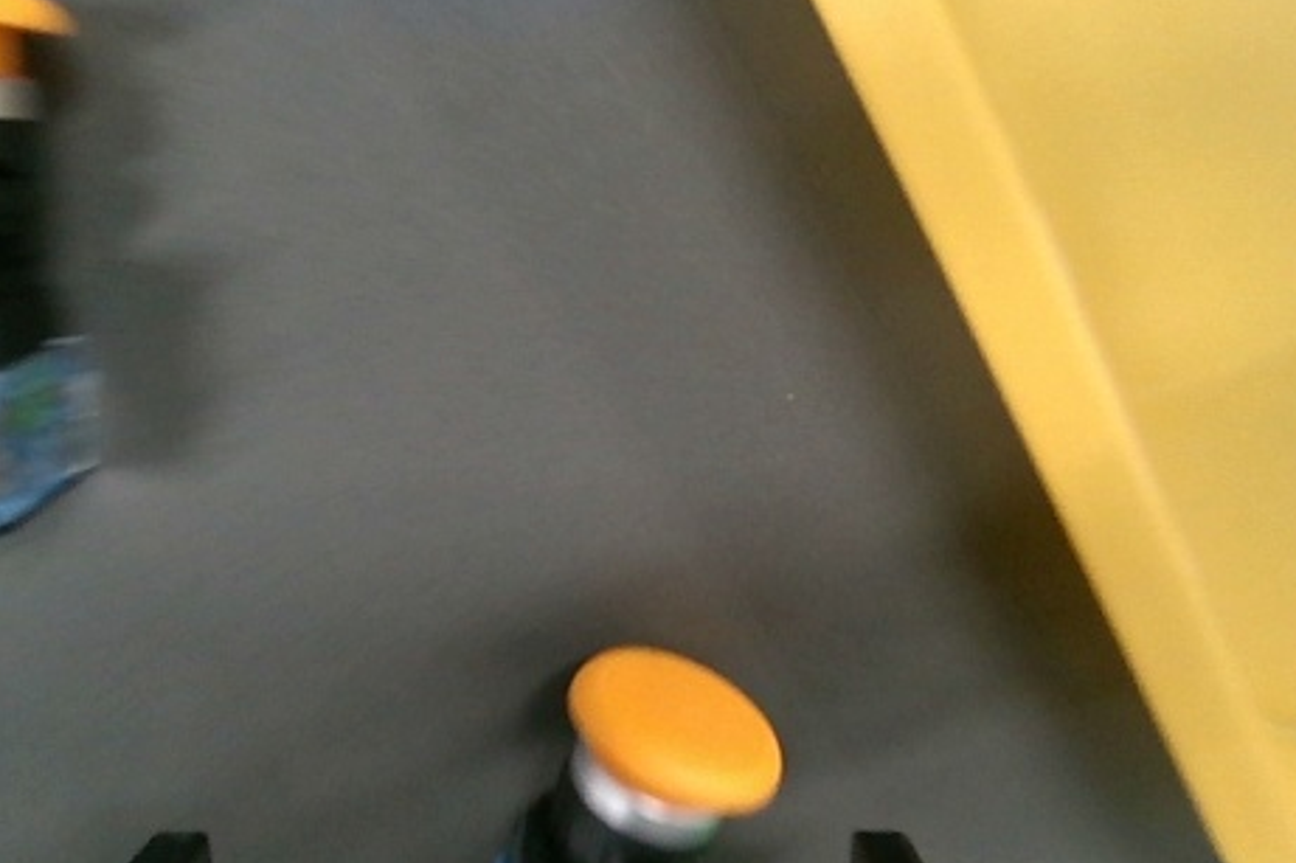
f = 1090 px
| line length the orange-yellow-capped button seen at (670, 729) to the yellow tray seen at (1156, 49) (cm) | 14 |
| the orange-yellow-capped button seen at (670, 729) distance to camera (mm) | 180 |
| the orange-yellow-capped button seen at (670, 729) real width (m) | 0.04 |
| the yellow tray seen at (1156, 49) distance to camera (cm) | 18 |
